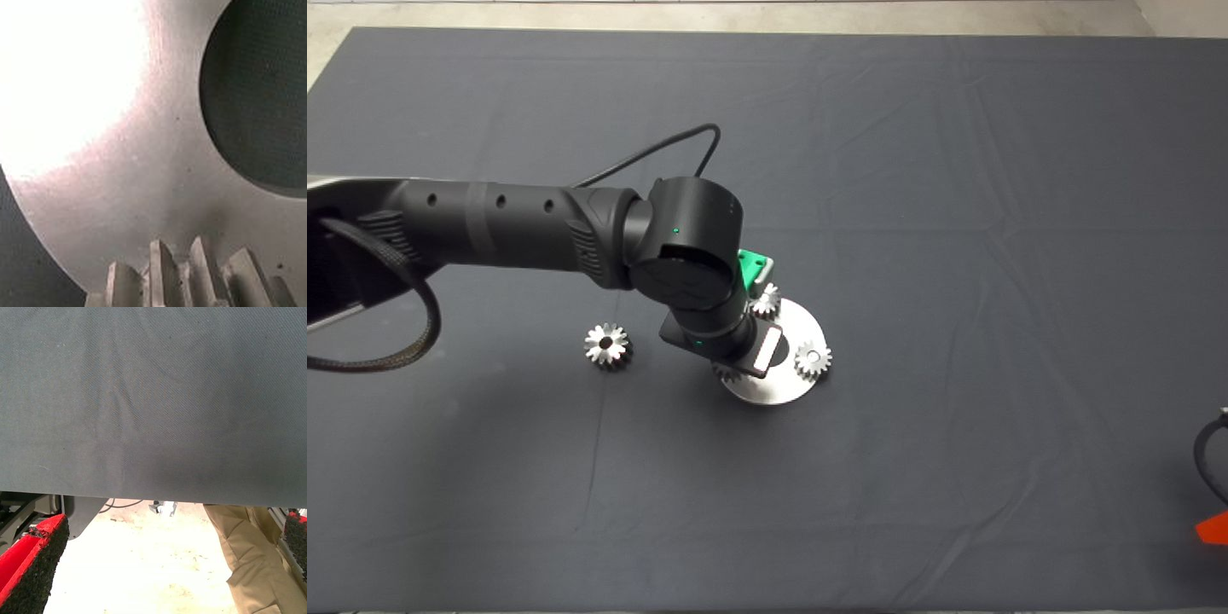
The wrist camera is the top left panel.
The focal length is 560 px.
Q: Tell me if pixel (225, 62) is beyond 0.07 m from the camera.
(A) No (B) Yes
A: B
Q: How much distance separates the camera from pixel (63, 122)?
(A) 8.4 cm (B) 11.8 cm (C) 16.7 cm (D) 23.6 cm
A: B
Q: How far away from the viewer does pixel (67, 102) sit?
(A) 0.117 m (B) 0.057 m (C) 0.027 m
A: A
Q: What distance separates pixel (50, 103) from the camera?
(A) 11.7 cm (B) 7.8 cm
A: A
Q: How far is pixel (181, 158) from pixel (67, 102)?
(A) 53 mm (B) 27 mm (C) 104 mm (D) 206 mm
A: B
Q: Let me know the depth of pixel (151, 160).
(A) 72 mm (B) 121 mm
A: B
